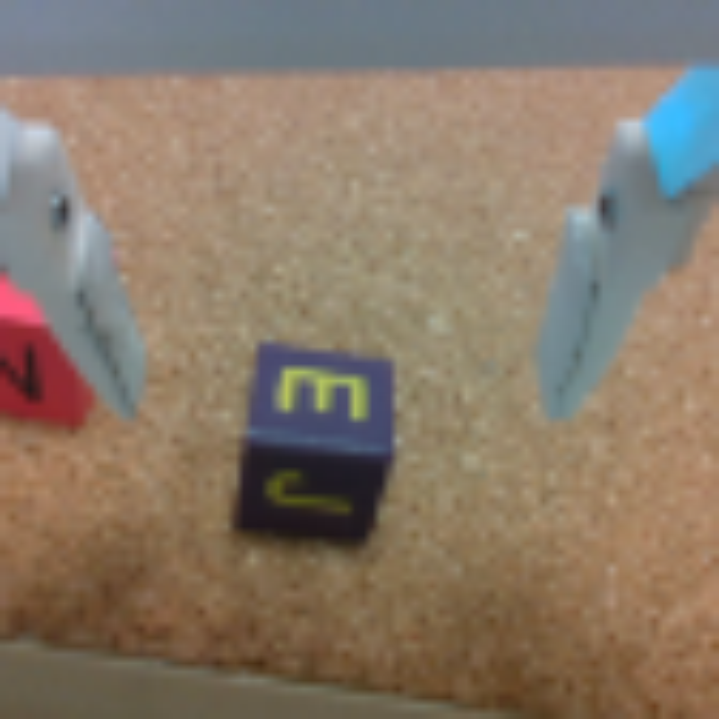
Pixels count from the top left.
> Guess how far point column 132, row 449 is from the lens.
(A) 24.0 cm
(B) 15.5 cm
A
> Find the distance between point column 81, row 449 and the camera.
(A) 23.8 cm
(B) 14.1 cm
A
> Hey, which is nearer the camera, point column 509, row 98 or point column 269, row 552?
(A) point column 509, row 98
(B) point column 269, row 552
B
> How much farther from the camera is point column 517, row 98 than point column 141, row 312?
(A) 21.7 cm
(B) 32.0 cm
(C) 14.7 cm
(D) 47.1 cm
C
